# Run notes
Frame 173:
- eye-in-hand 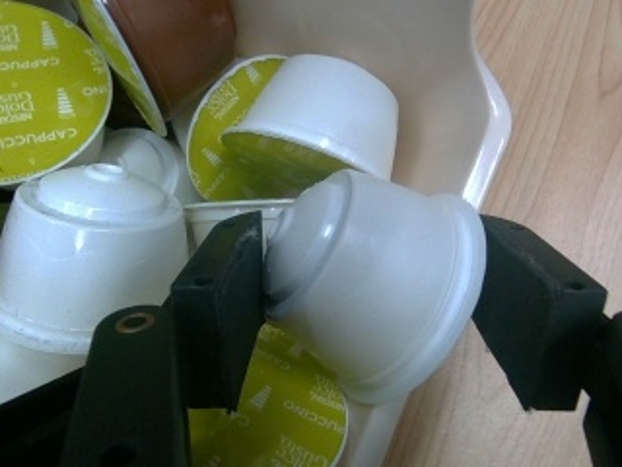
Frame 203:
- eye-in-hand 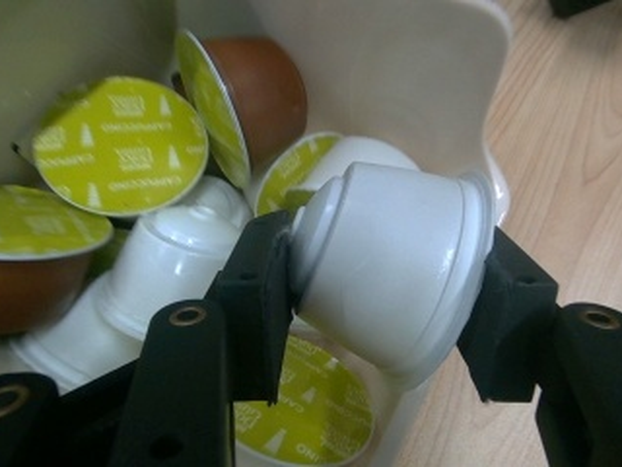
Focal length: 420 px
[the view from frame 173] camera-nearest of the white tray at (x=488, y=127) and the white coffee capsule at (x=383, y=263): The white coffee capsule.
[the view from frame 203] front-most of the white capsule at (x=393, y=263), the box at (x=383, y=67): The white capsule.
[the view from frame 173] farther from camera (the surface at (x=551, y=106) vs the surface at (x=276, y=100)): The surface at (x=551, y=106).
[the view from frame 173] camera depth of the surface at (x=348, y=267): 0.081 meters.
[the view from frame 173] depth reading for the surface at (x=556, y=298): 0.065 meters.
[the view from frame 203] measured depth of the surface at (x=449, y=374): 0.174 meters.
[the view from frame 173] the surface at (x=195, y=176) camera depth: 0.130 meters.
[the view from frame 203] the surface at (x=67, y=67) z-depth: 0.143 meters.
